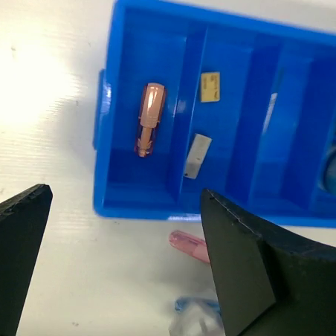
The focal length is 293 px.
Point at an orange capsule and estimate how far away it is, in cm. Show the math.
Position in the image: (150, 117)
Endpoints: (144, 156), (156, 83)
Size in the image = √((156 − 144)² + (156 − 83)²) = 74 px
Real size ≈ 8.4 cm
Depth = focal length × real size / size in the image = 293 × 8.4 / 74 = 33.3 cm
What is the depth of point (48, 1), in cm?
30.1
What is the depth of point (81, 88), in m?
0.327
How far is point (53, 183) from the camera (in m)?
0.348
